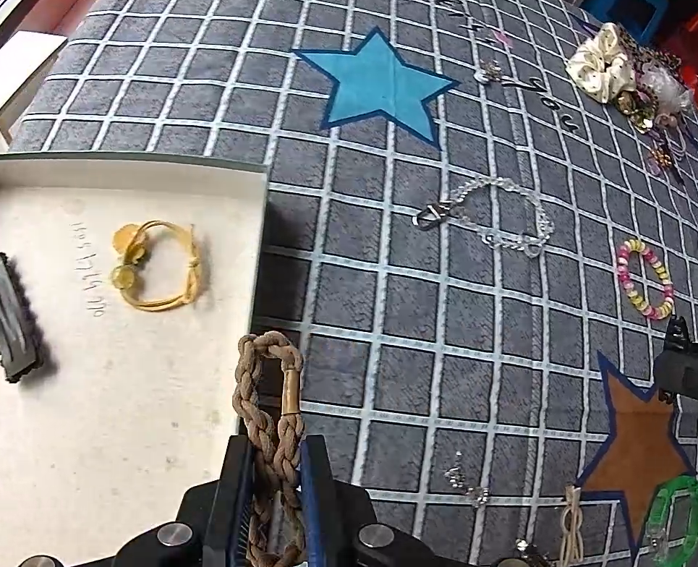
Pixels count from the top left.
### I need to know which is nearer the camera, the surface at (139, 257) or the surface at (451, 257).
The surface at (139, 257).

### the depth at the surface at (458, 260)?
0.282 meters.

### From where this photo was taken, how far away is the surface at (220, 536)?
0.072 meters.

